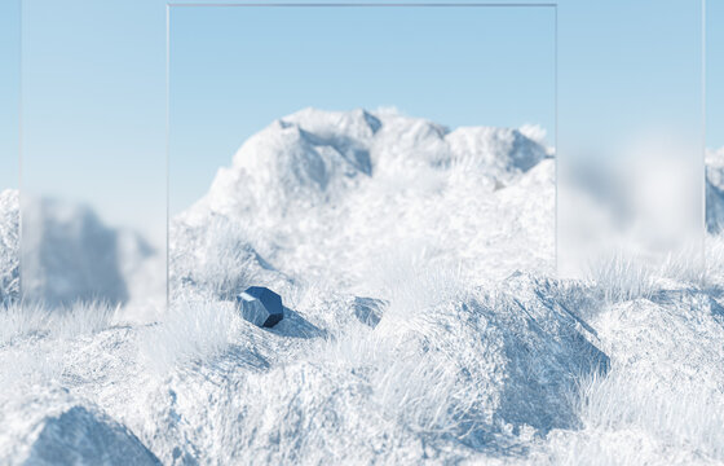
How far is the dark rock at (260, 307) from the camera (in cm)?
290.8
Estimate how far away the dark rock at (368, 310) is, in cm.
334.6
